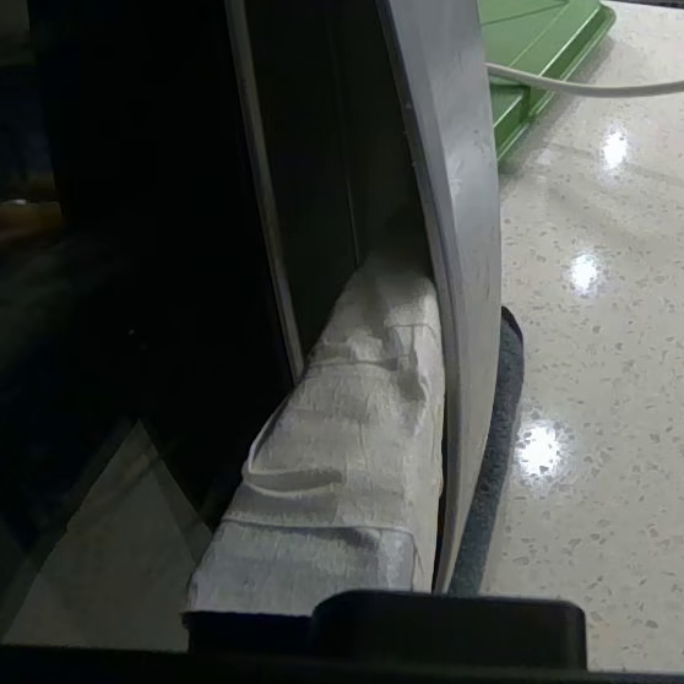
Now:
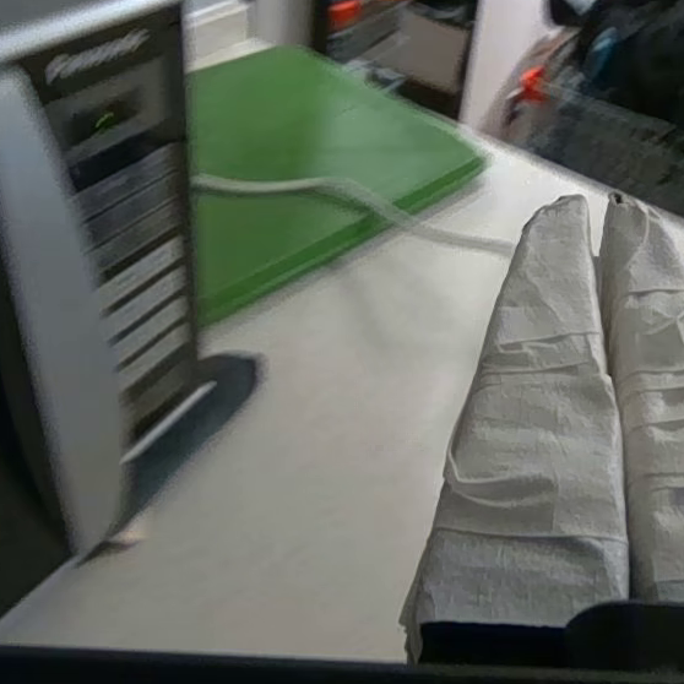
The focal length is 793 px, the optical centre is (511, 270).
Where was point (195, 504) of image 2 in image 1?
[546, 541]
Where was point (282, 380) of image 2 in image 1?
[545, 325]
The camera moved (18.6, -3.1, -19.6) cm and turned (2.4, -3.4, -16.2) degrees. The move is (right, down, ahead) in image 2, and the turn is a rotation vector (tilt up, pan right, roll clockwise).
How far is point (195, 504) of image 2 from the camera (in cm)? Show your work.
In image 1: (546, 541)
Lens distortion: small
Without the rotation = (546, 541) rotated by (-2.4, 3.4, 16.2) degrees = (510, 584)
Shift in x = 510 - 195 = 315 px
Pixels from centre = 510 - 511 = -1 px
Depth = (focal length * move right - pixels from centre * move ahead) / shift = (793 * 18.6 - (-1) * (-19.6)) / 315 = (14749.8 - 19.6) / 315 = 14730.2 / 315 = 46.8 cm
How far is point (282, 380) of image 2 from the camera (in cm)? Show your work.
In image 1: (545, 325)
Lens distortion: small
Without the rotation = (545, 325) rotated by (-2.4, 3.4, 16.2) degrees = (570, 372)
Shift in x = 570 - 282 = 288 px
Pixels from centre = 570 - 511 = 59 px
Depth = (focal length * move right - pixels from centre * move ahead) / shift = (793 * 18.6 - 59 * (-19.6)) / 288 = (14749.8 - (-1156.4)) / 288 = 15906.2 / 288 = 55.2 cm
